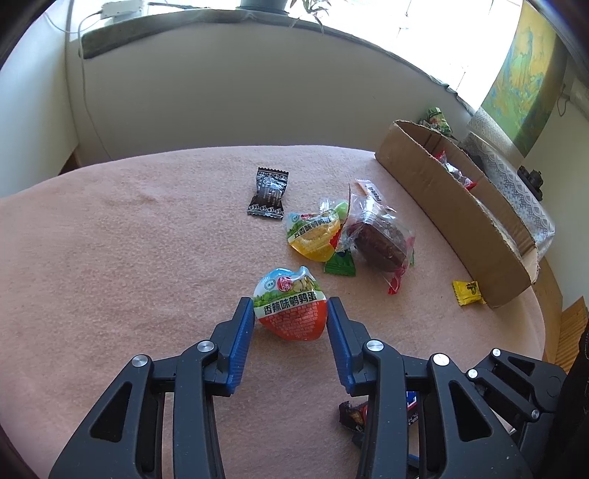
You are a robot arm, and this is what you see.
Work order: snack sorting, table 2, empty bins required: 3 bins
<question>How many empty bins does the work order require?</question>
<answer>The work order requires 3 bins.</answer>
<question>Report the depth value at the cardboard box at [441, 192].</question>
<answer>approx. 20.2 cm</answer>
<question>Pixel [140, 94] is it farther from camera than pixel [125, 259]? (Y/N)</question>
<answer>Y</answer>
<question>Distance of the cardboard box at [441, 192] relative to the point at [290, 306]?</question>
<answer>approx. 20.6 cm</answer>
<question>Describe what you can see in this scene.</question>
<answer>A black two-fingered gripper reaches over a surface covered in a pinkish cloth, where several small wrapped snacks are scattered. An open box stands on the right side, and there is a pale wall and a bright window in the background.</answer>
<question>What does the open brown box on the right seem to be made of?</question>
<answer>It seems to be made of cardboard.</answer>
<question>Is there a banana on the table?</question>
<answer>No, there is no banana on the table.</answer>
